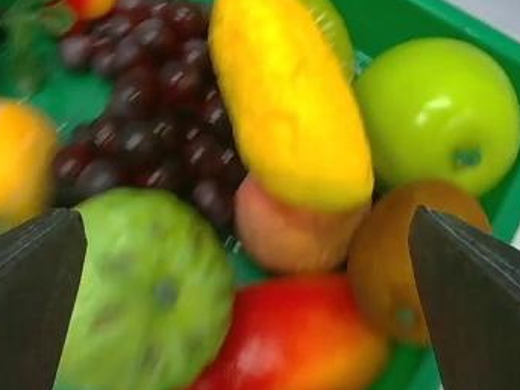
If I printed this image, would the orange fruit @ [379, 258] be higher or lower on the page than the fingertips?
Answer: Lower
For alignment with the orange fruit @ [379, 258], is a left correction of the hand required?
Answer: No
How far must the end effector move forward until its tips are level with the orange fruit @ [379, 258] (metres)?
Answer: Around 0.026 meters
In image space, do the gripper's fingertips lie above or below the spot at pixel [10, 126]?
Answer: Below
